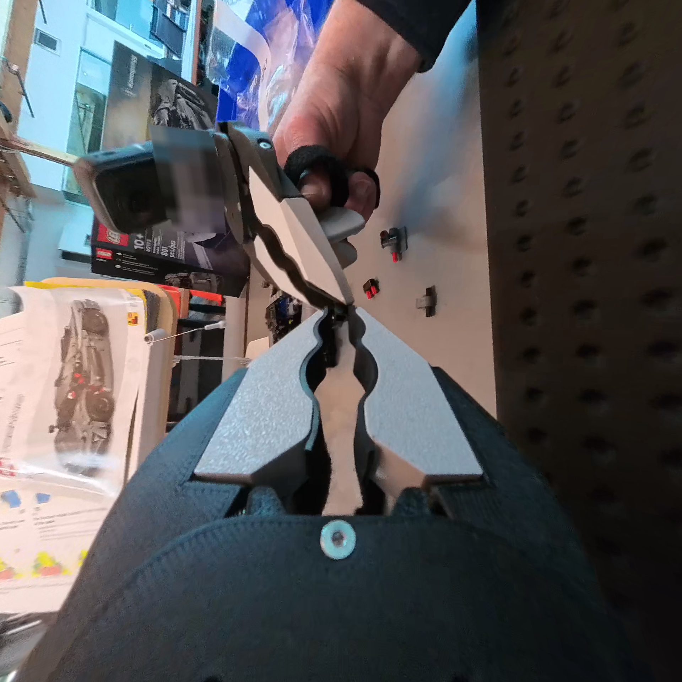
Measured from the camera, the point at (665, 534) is 0.113 meters away.
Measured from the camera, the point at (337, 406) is 0.326 meters away.
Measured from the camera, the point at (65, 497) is 0.385 meters away.
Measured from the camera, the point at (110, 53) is 4.863 meters away.
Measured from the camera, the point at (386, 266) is 0.281 meters away.
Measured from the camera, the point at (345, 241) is 0.211 meters away.
